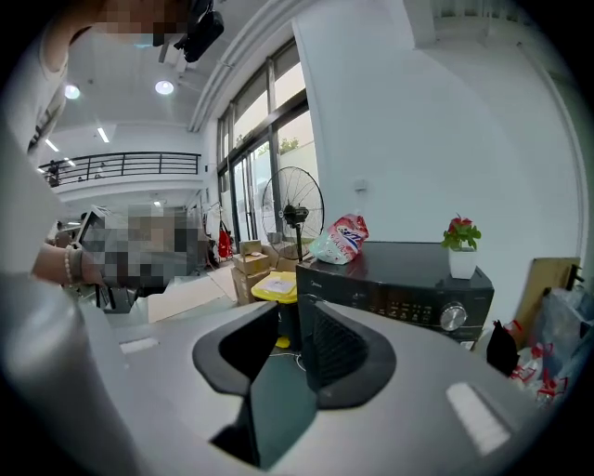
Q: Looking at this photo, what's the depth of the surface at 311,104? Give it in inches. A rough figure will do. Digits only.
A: 42
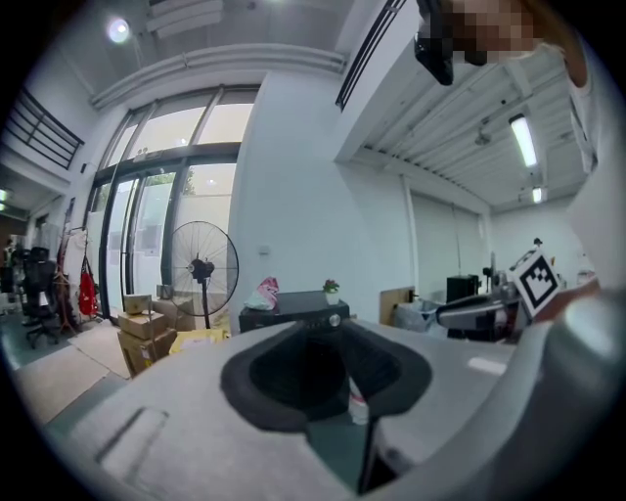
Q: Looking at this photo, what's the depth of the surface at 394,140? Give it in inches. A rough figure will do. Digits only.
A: 60
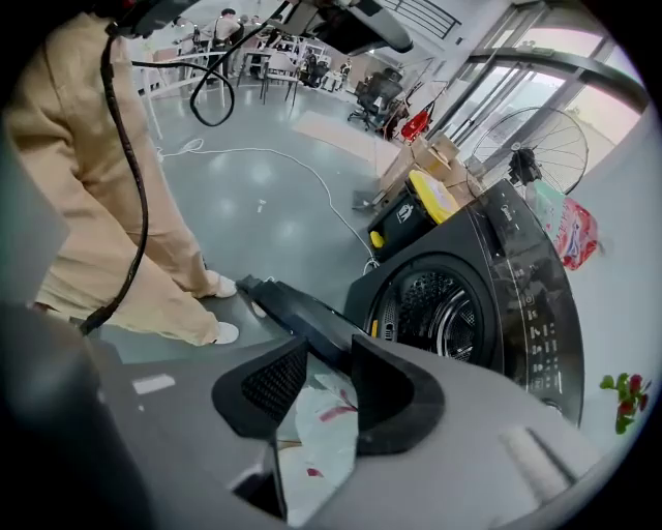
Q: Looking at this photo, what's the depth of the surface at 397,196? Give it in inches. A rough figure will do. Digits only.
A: 33
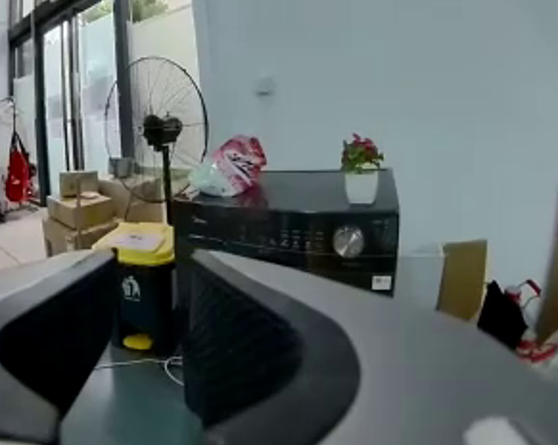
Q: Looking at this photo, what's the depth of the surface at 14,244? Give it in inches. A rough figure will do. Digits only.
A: 76
